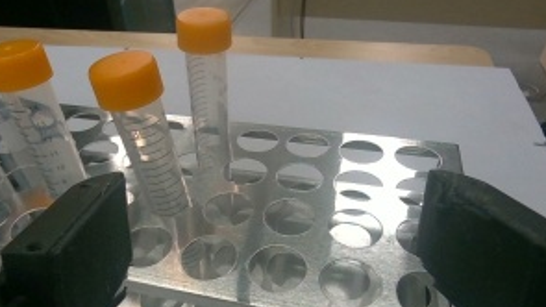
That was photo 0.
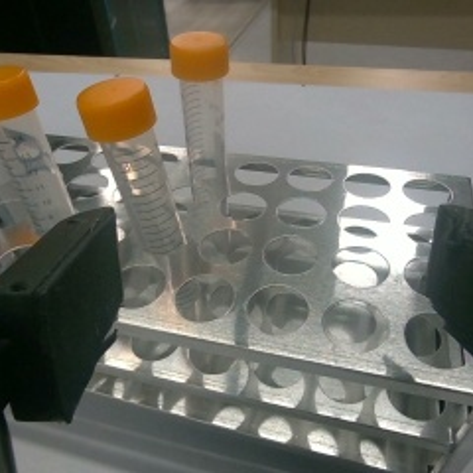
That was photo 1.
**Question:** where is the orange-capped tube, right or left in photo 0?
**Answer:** left

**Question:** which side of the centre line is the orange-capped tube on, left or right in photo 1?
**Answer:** left

